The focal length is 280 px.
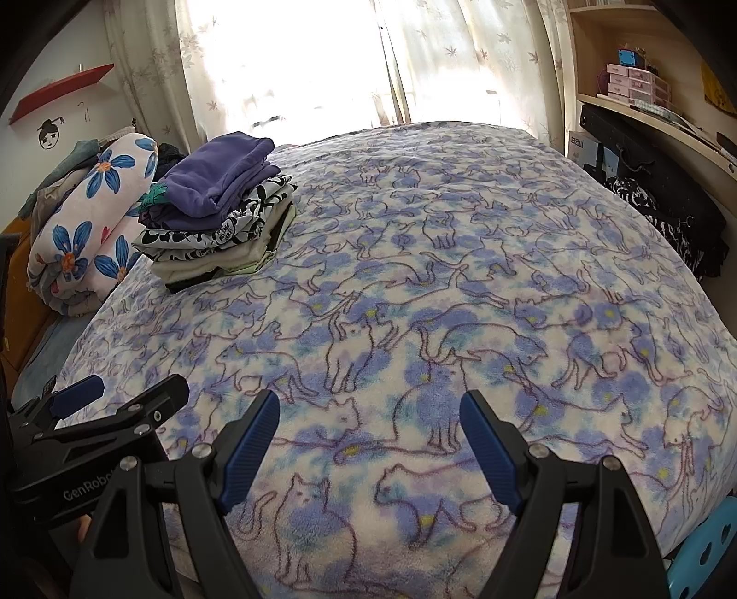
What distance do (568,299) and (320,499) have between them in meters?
0.368

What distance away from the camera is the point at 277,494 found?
204mm

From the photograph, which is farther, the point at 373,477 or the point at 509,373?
the point at 509,373

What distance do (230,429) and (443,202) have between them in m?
0.553

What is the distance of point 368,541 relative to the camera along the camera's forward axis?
0.559ft

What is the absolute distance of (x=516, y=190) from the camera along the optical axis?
1.723 ft

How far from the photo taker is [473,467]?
19.8 centimetres

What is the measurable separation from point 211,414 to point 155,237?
1.290 ft

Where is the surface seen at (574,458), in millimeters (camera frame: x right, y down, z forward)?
(180, 125, 176)

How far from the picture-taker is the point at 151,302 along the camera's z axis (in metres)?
0.499

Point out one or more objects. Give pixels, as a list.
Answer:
- blue stool (705, 562)

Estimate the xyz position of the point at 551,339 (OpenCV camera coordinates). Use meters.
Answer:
(0.207, 0.026, 0.273)

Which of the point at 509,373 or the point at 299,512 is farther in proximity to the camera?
the point at 509,373

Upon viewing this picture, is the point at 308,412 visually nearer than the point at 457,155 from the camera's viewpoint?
Yes

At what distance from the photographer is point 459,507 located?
178 millimetres

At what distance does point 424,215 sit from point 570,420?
1.399 feet

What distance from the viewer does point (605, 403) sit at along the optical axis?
0.201 meters

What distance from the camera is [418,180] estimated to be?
615mm
